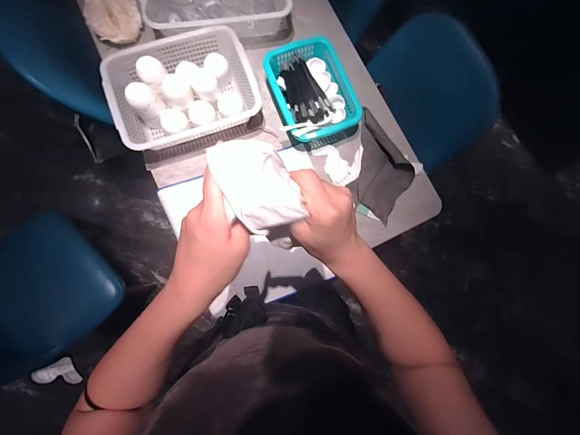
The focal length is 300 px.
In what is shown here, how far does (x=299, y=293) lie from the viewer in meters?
0.791

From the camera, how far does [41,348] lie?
1.047m

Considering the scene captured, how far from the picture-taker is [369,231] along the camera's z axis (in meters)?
0.820

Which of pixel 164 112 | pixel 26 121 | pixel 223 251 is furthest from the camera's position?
pixel 26 121

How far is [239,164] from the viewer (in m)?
0.282

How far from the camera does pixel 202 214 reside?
0.936 ft

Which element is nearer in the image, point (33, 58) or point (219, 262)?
point (219, 262)

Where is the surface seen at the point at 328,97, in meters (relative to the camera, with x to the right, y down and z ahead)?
(0.104, -0.323, 0.810)

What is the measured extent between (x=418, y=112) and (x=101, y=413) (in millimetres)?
1185

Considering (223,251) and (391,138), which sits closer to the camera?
(223,251)

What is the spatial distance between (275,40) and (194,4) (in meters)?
0.253

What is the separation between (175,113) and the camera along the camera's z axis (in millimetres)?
797

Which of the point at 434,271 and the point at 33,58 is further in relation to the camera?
the point at 434,271

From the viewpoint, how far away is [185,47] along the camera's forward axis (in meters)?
0.821

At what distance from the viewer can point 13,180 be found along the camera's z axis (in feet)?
4.938

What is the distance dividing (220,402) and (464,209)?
5.290 ft

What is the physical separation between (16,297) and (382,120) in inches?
51.68

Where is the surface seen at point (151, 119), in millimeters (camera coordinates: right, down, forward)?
(-363, -258, 793)

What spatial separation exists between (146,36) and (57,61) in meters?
0.271

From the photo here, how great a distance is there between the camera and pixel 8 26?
2.573ft

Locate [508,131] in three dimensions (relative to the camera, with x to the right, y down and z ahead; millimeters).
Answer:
(1238, -489, 1707)

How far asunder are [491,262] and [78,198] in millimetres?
2085

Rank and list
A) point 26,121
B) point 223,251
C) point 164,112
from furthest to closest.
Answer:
point 26,121, point 164,112, point 223,251
